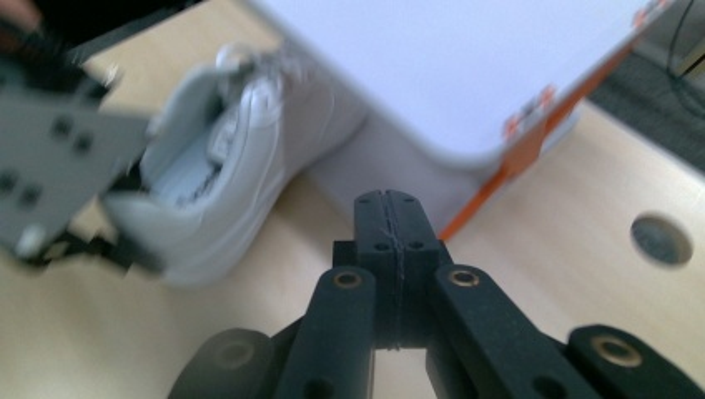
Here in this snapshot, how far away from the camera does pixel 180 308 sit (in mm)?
293

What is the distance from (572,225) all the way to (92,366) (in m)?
0.42

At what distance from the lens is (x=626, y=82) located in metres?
1.47

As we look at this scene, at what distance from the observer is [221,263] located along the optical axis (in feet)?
0.87

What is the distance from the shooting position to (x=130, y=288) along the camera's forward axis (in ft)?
0.98

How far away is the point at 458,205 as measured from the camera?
1.096 feet

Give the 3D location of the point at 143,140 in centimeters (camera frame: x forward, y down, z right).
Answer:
(15.7, -2.6, -9.1)

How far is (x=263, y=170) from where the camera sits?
24.6 centimetres

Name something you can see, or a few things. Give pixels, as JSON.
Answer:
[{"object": "orange latch", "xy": [524, 142]}]

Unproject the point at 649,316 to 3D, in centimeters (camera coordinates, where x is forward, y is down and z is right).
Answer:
(29.2, 9.6, 24.2)

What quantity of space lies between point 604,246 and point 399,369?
211 mm

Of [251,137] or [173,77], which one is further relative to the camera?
[173,77]

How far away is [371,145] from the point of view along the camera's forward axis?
0.36 metres

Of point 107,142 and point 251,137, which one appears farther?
point 251,137

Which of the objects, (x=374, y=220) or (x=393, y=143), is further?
(x=393, y=143)

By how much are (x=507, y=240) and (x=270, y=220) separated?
214 mm

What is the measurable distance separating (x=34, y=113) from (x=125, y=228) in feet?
0.30

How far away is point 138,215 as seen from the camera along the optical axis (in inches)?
7.87
